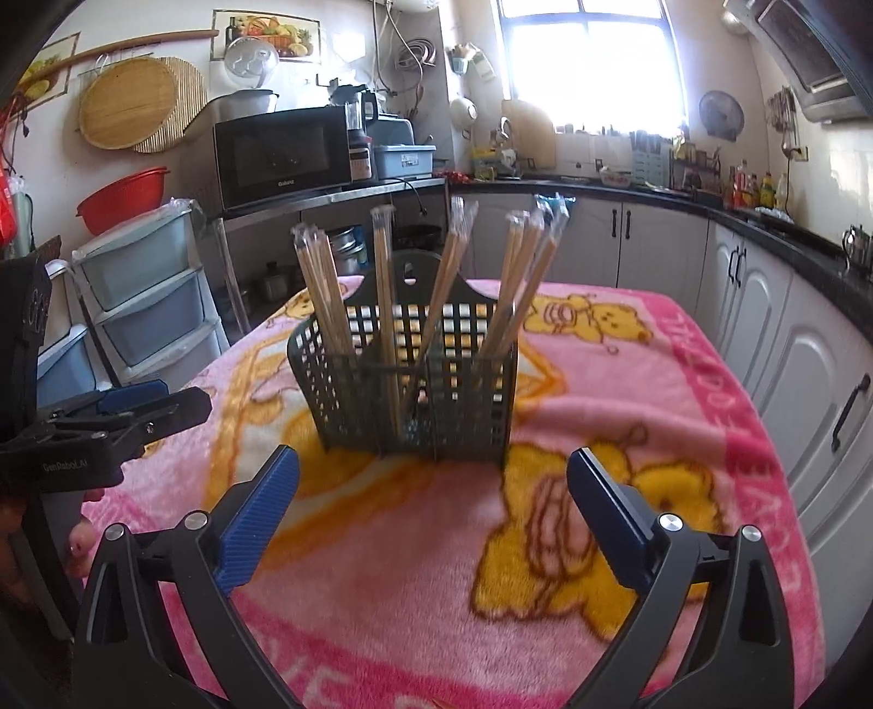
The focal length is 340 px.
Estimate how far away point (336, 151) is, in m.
0.806
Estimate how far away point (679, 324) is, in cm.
44.9
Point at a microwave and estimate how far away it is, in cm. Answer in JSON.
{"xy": [250, 161], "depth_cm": 67.4}
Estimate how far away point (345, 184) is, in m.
0.864
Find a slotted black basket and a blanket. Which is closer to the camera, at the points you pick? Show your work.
Slotted black basket: pixel (459, 417), depth ≈ 25.4 cm
Blanket: pixel (407, 582), depth ≈ 18.7 cm
Compare the depths: 18.7 < 25.4
Closer to the camera: blanket
